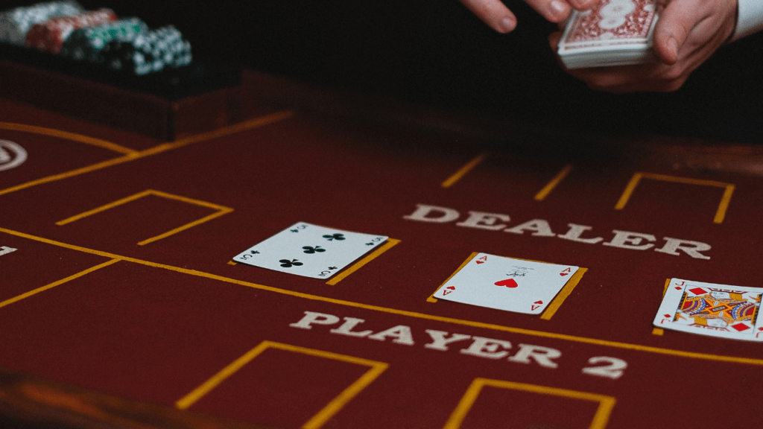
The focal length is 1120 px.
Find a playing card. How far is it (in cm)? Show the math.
Pixel: (311, 249)
Endpoints: (232, 258), (388, 237)
Apparent size = sqrt((388 - 232)^2 + (258 - 237)^2) = 157 px
Physical size: about 9.3 cm
Distance from the camera = focal length * physical size / apparent size = 1120 * 9.3 / 157 = 66.3 cm
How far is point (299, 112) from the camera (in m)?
0.959
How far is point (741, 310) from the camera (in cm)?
59.9
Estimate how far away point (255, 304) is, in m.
0.604
